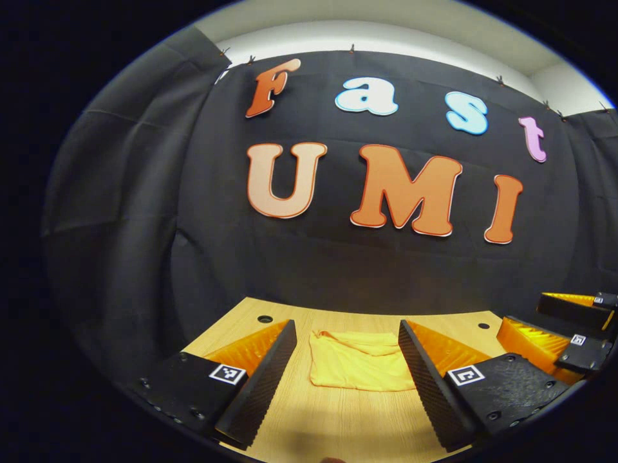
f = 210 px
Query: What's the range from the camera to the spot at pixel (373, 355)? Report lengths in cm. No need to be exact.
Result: 47 centimeters
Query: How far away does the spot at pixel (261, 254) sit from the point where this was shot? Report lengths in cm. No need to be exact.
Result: 79 centimeters
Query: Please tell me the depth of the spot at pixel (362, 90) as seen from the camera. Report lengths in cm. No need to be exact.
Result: 62 centimeters
